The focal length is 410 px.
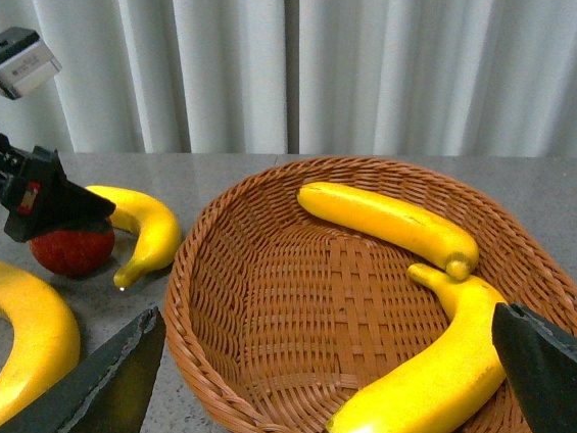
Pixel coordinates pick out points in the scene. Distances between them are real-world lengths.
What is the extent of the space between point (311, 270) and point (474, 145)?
0.42 m

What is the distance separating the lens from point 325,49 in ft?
1.85

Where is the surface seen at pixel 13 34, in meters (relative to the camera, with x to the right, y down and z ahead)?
(-0.170, -0.113, 0.249)

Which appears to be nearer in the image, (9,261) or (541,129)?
(9,261)

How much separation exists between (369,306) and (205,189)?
0.29 metres

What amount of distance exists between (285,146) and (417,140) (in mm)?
207

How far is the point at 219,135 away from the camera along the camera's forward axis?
2.105 feet

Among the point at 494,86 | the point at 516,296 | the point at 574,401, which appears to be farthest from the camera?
the point at 494,86

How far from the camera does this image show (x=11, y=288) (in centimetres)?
30.2

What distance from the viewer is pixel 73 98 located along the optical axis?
1.993ft

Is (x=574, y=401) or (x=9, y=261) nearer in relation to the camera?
(x=574, y=401)

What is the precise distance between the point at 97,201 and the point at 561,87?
2.015ft

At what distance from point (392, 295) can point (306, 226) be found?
0.414 ft

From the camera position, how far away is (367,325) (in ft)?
0.97

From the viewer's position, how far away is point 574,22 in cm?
53.2

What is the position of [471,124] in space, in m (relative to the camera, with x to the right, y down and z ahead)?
(0.271, -0.137, 0.607)

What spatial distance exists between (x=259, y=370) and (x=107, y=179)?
0.40 metres

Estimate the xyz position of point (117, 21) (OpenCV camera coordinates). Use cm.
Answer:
(-24.6, -28.1, 58.4)

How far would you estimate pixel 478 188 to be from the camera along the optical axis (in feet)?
1.72

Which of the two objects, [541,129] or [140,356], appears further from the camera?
[541,129]

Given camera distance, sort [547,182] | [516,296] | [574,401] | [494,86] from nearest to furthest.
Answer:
1. [574,401]
2. [516,296]
3. [547,182]
4. [494,86]

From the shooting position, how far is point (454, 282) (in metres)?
0.30

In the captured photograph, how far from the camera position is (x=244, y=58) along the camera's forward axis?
0.59 metres
